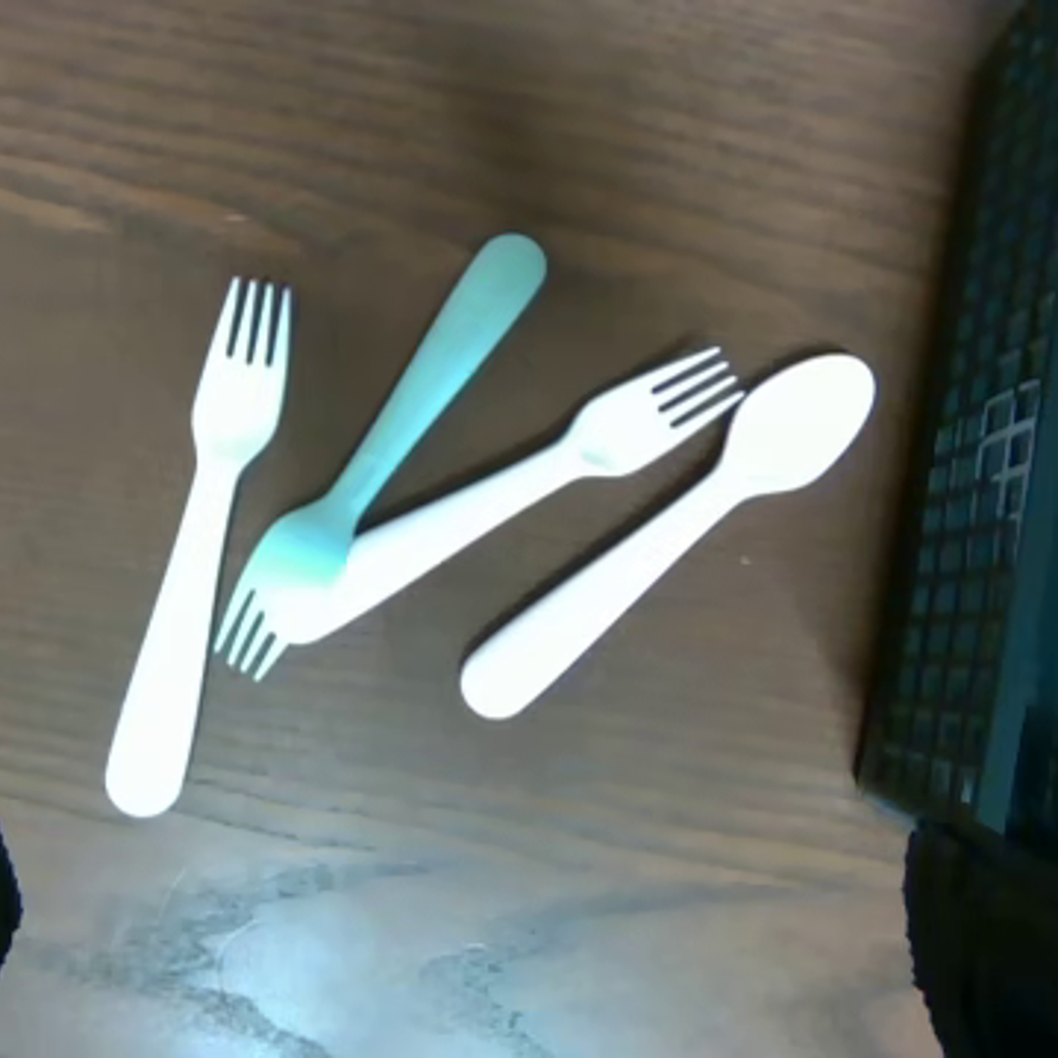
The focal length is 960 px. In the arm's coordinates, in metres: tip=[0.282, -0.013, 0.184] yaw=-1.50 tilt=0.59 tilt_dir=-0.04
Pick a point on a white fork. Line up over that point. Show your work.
White fork: pixel (201, 559)
Where the gripper would land: (396, 722)
Error right in the picture ≈ -0.060 m
Error up in the picture ≈ 0.048 m
Picture right, in the arm's axes = (cos(yaw), sin(yaw)) = (cos(-1.50), sin(-1.50)) = (0.071, -0.997)
Picture up, in the arm's axes = (-sin(yaw), cos(yaw)) = (0.997, 0.071)
Move = error right * picture right + error up * picture up = -0.060 * (0.071, -0.997) + 0.048 * (0.997, 0.071) = (0.044, 0.063) m
Target = tip + move = (0.282, -0.013) + (0.044, 0.063) = (0.326, 0.050) m
Length of the move = sqrt(0.044^2 + 0.063^2) = 0.077 m
Lined up already (within 0.02 m)? 0.077 >= 0.02, so no
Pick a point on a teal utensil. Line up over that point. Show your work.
Teal utensil: pixel (436, 368)
Where the gripper would land: (396, 722)
Error right in the picture ≈ 0.011 m
Error up in the picture ≈ 0.110 m
Picture right, in the arm's axes = (cos(yaw), sin(yaw)) = (cos(-1.50), sin(-1.50)) = (0.071, -0.997)
Picture up, in the arm's axes = (-sin(yaw), cos(yaw)) = (0.997, 0.071)
Move = error right * picture right + error up * picture up = 0.011 * (0.071, -0.997) + 0.110 * (0.997, 0.071) = (0.110, -0.003) m
Target = tip + move = (0.282, -0.013) + (0.110, -0.003) = (0.392, -0.016) m
Length of the move = sqrt(0.110^2 + (-0.003)^2) = 0.110 m
Lined up already (within 0.02 m)? 0.110 >= 0.02, so no
